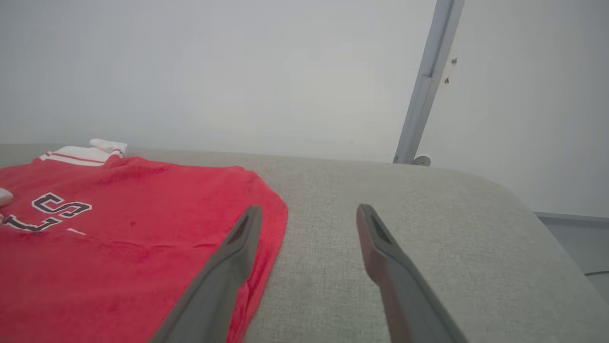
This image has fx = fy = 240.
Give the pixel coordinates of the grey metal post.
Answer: <427, 81>
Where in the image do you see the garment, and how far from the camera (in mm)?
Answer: <118, 238>, 231 millimeters
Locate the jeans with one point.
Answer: I can't find the jeans in this picture.
